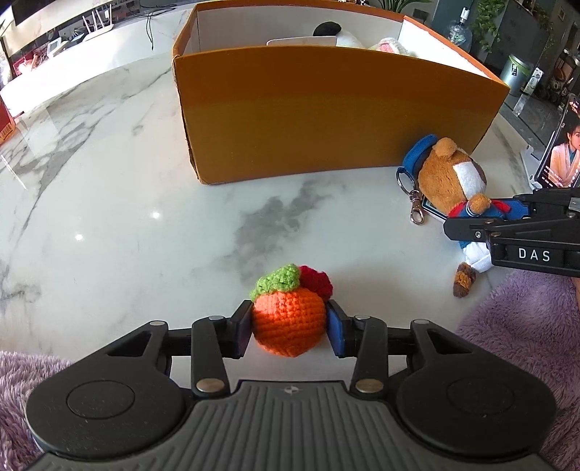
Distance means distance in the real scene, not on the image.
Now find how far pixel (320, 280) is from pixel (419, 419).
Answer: approximately 10.5 centimeters
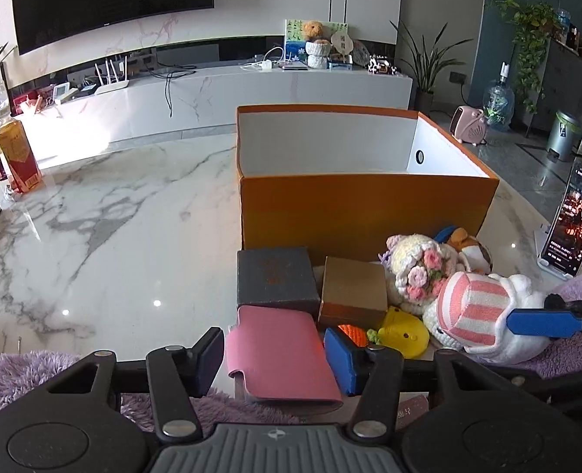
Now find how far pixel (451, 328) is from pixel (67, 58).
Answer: approximately 217.5 centimeters
